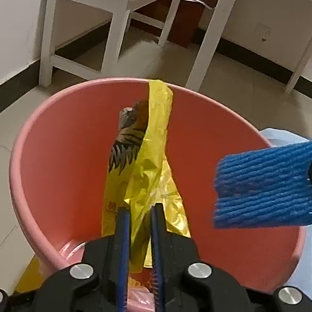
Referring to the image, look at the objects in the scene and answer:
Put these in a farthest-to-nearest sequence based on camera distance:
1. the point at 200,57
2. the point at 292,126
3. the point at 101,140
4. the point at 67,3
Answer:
the point at 292,126
the point at 67,3
the point at 200,57
the point at 101,140

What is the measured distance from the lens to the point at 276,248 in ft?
0.662

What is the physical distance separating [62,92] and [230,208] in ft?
0.509

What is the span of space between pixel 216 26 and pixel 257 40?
3.964 ft

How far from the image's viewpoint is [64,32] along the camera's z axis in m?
1.085

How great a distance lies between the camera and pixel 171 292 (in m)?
0.074

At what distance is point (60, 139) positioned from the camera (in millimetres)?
239

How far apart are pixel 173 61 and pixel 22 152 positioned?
57.57 inches

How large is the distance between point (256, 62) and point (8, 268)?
180.5 cm

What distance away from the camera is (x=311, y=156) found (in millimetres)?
160

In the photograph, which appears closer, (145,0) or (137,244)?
(137,244)

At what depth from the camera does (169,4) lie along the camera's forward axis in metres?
1.573

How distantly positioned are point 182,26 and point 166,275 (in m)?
1.772

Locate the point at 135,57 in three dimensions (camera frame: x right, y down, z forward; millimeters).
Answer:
(-100, -506, 1448)

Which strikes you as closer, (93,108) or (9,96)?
(93,108)

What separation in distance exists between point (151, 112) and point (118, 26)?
2.597 feet

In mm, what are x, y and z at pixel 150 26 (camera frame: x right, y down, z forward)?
(-26, -798, 1704)

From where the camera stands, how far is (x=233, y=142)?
27.8cm

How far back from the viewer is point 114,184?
13.3cm

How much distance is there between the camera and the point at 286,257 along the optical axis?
0.586 feet

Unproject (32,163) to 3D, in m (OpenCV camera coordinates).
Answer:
(-0.086, 0.006, 0.194)

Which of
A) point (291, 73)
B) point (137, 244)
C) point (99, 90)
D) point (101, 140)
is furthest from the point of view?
point (291, 73)

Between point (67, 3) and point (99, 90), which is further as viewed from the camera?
point (67, 3)
